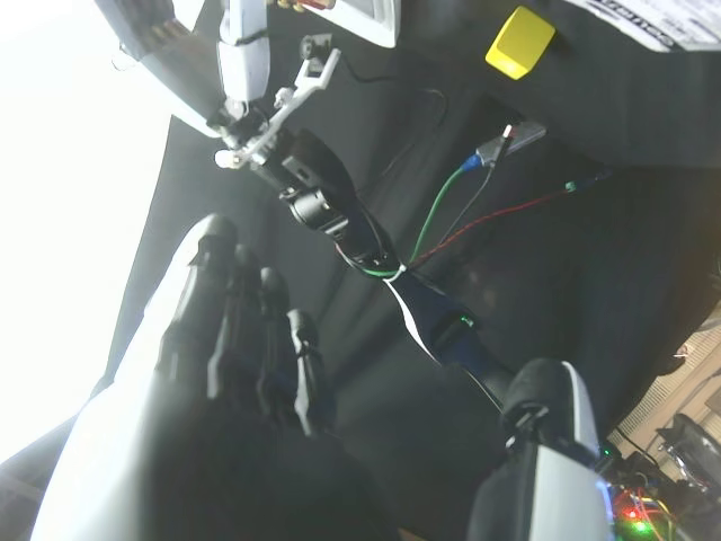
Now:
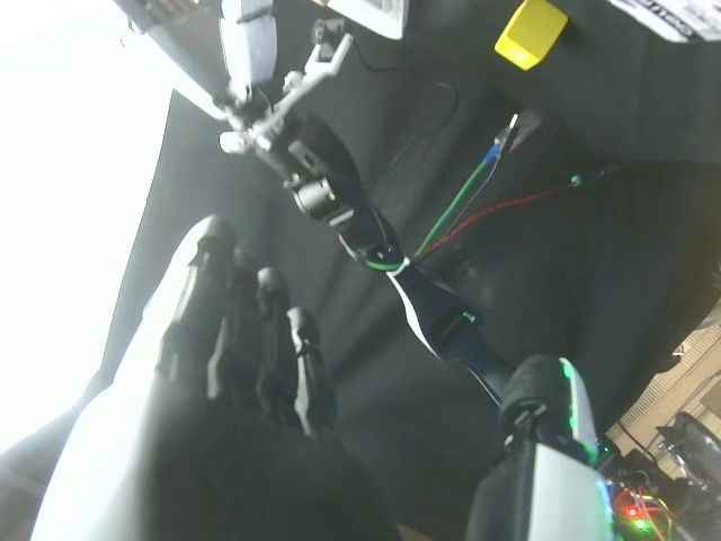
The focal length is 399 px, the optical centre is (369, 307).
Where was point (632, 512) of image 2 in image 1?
[632, 514]
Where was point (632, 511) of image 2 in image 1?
[632, 513]
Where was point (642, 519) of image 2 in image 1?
[642, 521]
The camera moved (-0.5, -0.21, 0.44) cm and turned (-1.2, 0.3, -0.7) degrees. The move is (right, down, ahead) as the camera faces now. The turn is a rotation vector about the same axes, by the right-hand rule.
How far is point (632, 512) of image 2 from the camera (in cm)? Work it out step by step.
Match in image 1: (632, 514)
Lens distortion: too large to triangulate
Depth ~ 35.7 cm
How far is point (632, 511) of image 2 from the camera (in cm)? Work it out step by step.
Match in image 1: (632, 513)
Lens distortion: too large to triangulate
Depth ~ 35.7 cm
